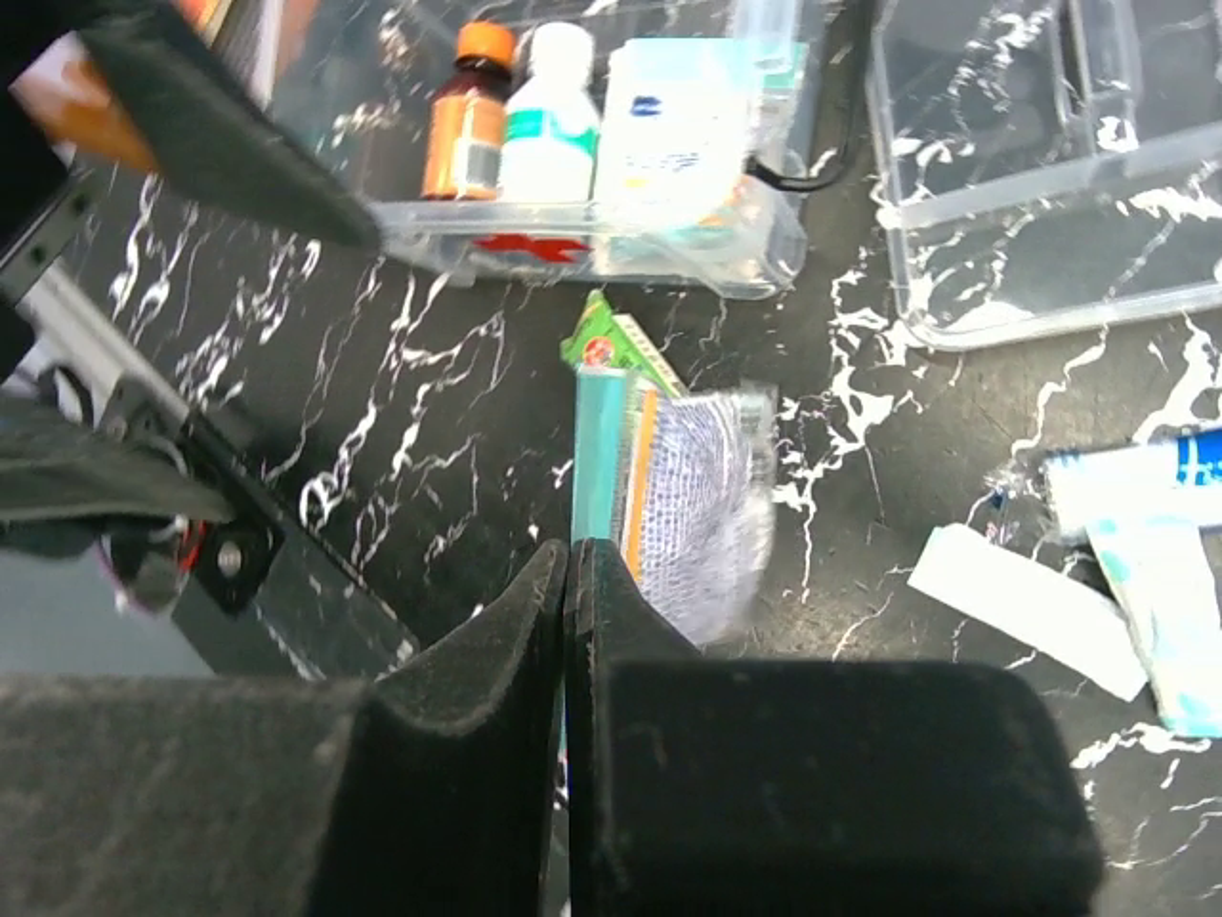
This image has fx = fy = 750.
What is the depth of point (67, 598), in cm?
57.3
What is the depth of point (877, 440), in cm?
31.8
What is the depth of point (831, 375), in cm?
32.7
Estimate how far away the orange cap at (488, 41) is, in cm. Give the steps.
Actual size ≈ 2.7 cm
Edges: (460, 36), (514, 47)
Size in pixels = √((514 - 460)² + (47 - 36)²) = 55 px
Distance = focal length · actual size / size in pixels = 750 · 2.7 / 55 = 36.8 cm
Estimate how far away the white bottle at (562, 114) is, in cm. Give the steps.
Actual size ≈ 4.3 cm
Edges: (506, 107), (597, 119)
Size in pixels = √((597 - 506)² + (119 - 107)²) = 92 px
Distance = focal length · actual size / size in pixels = 750 · 4.3 / 92 = 35.1 cm
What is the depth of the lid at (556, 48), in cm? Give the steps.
Actual size ≈ 2.9 cm
Edges: (532, 44), (592, 56)
Size in pixels = √((592 - 532)² + (56 - 44)²) = 61 px
Distance = focal length · actual size / size in pixels = 750 · 2.9 / 61 = 35.7 cm
